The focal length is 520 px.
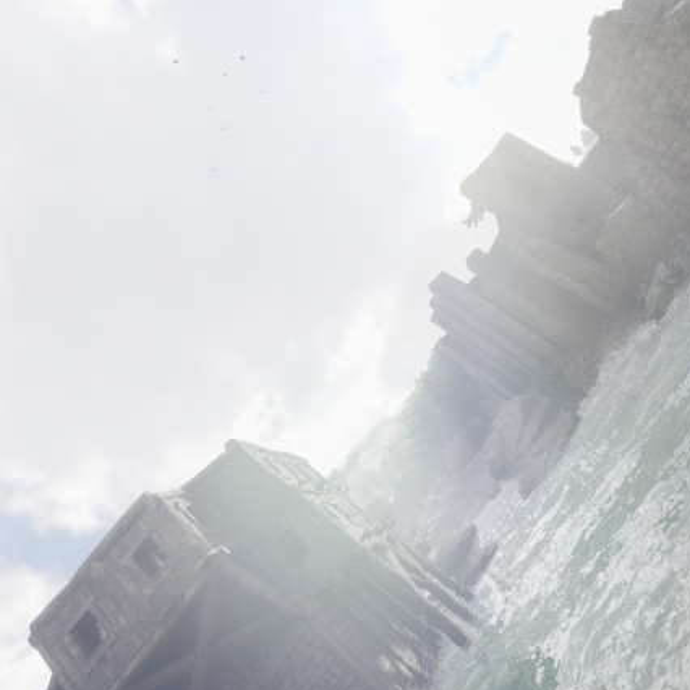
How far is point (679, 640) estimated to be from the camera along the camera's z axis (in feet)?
23.5

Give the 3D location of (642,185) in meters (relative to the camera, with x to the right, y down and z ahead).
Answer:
(12.10, -6.50, 19.46)

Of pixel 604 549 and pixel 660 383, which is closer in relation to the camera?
pixel 604 549

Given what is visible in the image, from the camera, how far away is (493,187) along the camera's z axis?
3620 centimetres

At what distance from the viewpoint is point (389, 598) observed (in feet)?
83.2

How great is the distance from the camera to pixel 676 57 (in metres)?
14.4

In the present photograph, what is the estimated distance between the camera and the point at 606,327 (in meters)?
30.1

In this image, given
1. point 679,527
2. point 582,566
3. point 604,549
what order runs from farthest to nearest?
point 582,566
point 604,549
point 679,527

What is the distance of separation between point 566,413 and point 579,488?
1414 centimetres

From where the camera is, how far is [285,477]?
63.3 feet

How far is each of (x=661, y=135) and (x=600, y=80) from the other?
300 cm

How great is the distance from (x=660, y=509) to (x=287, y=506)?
11326mm

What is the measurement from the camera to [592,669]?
9062 millimetres

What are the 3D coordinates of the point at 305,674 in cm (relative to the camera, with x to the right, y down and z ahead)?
(-103, 934, 1637)

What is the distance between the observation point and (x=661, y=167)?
1816cm

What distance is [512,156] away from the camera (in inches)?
1454

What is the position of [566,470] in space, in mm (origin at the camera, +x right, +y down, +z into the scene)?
(9647, 5313, 22490)

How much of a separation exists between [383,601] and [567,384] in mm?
19054

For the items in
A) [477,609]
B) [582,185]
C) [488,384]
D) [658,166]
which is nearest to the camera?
[658,166]

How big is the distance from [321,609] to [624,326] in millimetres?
19920

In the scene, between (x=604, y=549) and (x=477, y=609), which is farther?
(x=477, y=609)

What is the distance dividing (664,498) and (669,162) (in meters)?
13.4

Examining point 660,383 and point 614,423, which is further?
point 614,423
